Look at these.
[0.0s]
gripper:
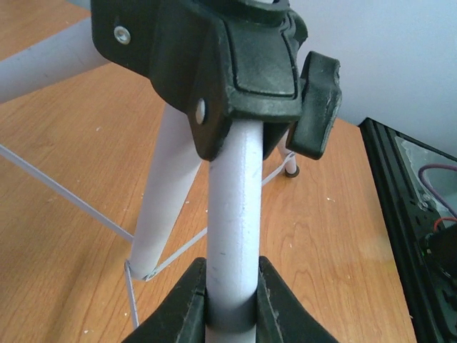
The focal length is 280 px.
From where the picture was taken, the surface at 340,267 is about 0.322 meters away.
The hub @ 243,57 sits 0.056 meters from the camera.
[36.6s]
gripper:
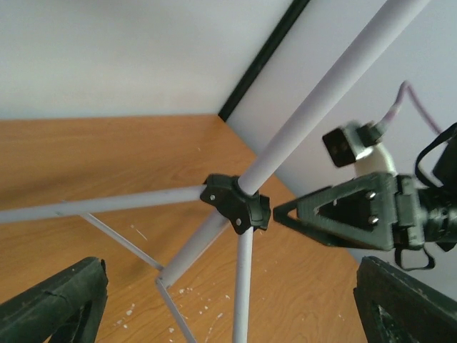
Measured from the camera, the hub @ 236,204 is 0.240 meters away.
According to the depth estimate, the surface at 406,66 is 0.650 meters from the camera.
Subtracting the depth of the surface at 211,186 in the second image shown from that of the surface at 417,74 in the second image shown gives 0.402 meters.
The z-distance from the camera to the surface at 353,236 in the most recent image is 0.232 meters.
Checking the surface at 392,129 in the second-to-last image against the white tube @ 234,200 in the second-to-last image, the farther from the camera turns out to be the surface at 392,129 in the second-to-last image.
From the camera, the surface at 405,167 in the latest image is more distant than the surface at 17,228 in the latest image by 0.338 meters.
